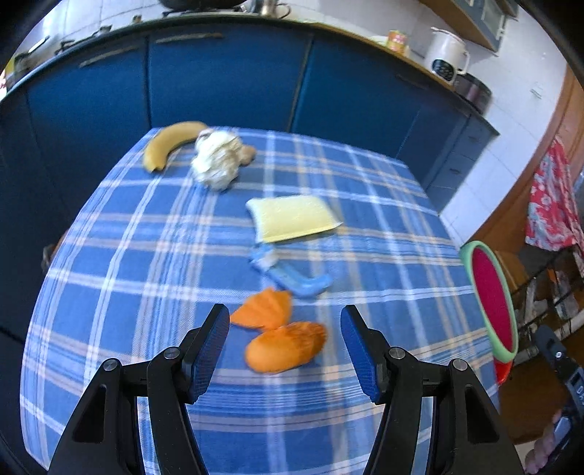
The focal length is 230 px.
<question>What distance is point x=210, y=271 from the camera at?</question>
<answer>approx. 194 millimeters</answer>
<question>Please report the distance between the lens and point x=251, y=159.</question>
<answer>approx. 310 millimeters</answer>
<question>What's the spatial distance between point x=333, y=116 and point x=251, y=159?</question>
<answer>approx. 415 millimeters</answer>
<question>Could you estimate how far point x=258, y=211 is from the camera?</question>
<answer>approx. 222 millimeters</answer>
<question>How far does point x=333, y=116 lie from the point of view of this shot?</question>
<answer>approx. 571 millimeters</answer>
